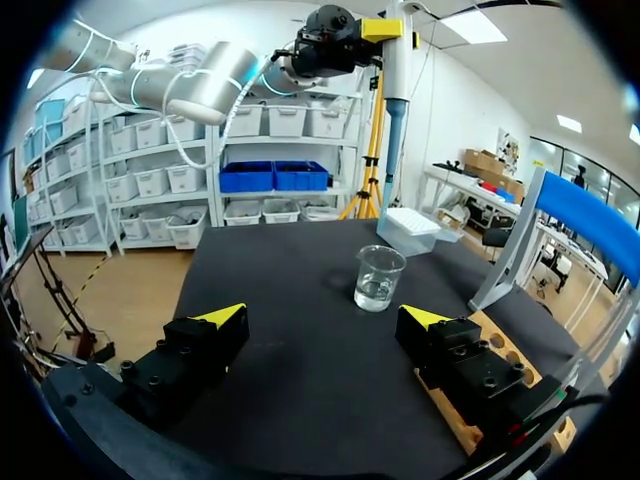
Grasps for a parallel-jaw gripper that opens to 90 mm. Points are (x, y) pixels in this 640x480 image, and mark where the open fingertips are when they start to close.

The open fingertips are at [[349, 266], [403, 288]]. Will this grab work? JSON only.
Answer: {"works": true}

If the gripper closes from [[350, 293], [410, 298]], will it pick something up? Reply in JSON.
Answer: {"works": false, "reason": "slips"}

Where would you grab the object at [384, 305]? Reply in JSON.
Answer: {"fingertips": [[348, 266], [407, 281]]}

